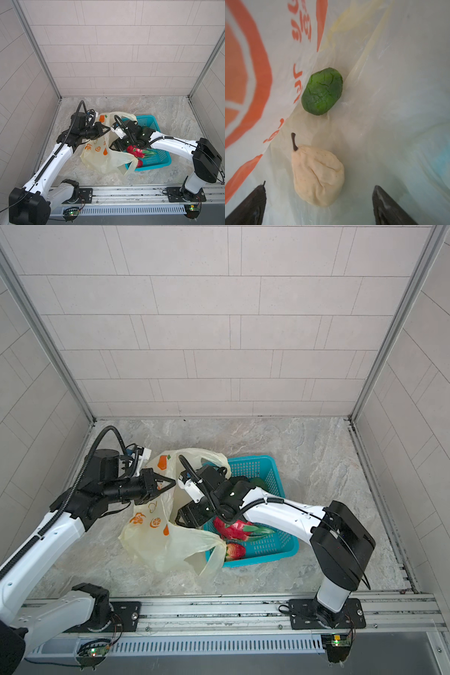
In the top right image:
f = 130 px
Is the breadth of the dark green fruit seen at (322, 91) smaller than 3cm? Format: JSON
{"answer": false}
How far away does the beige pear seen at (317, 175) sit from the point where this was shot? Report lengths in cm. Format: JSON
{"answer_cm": 18.0}
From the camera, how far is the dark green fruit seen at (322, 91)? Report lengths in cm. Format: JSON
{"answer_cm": 20.2}
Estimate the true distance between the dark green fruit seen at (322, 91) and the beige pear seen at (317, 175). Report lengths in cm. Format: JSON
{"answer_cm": 11.7}
